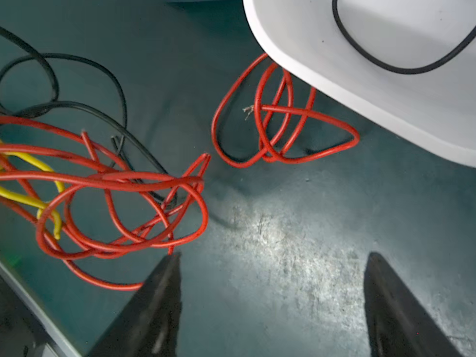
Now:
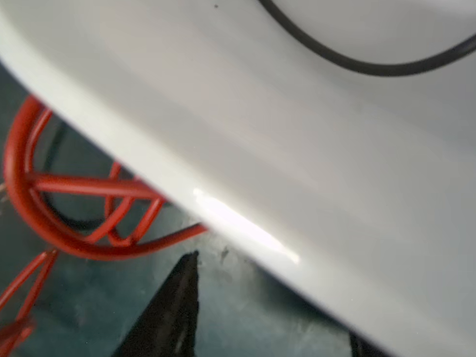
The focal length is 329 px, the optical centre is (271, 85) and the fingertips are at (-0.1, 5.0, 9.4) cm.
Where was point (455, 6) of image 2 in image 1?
[443, 39]
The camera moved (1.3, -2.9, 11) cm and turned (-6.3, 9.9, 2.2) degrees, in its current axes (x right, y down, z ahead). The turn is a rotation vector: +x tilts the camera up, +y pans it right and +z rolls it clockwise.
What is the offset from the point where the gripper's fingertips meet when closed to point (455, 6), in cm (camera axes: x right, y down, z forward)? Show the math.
Match in image 1: (443, 39)
Lens distortion: small
With the camera's turn undone = (443, 39) rotated by (6.3, -9.9, -2.2) degrees = (376, 1)
Parallax in x = 376 − 455 = -79 px
Pixels from centre = 376 − 271 = 105 px
Depth = (focal length × move right − pixels from centre × move ahead) ÷ parallax = (329 × 1.3 − 105 × 11) ÷ (-79) = (427.7 − 1155) ÷ (-79) = -727.3 ÷ (-79) = 9.2 cm
Right of the camera = (x − centre x) × depth ÷ focal length = (455 − 271) × 9.2 ÷ 329 = 5.1 cm
Down from the camera = (y − centre y) × depth ÷ focal length = (6 − 85) × 9.2 ÷ 329 = -2.2 cm
From the fingertips = (right, down, depth) − fingertips = (5.1, -2.2, 9.2) − (-0.1, 5.0, 9.4) = (5.2, -7.2, -0.2) cm
Between the fingers? no
